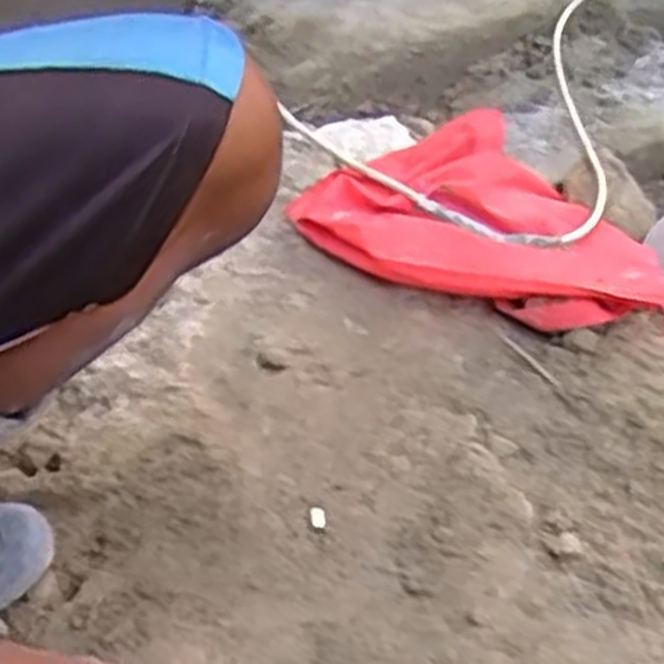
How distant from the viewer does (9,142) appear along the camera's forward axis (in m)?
0.477

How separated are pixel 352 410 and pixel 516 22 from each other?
0.621 metres

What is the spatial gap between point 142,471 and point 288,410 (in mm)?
134

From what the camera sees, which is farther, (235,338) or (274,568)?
(235,338)

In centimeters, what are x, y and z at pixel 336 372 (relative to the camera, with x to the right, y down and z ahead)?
(0.5, 3.7, 92.5)

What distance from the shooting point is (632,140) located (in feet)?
3.937

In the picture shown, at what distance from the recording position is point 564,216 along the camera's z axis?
1074 mm

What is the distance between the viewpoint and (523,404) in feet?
2.926

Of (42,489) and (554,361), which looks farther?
(554,361)

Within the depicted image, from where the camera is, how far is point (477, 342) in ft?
3.121

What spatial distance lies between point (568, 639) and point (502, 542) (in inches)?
3.93

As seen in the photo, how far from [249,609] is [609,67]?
892 millimetres

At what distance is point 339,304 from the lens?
983 mm

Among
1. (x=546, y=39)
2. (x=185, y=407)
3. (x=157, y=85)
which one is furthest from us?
(x=546, y=39)

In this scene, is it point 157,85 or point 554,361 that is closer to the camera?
point 157,85

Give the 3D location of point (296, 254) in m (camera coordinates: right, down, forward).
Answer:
(-0.035, -0.078, 1.020)

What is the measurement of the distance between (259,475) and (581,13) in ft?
2.729

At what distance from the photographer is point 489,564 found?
30.77 inches

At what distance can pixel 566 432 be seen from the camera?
0.875 metres

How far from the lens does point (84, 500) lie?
807 millimetres

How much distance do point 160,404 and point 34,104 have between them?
41.8cm

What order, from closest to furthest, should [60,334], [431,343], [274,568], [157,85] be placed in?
[157,85], [60,334], [274,568], [431,343]

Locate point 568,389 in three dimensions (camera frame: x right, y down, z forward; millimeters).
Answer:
(210, 51, 895)
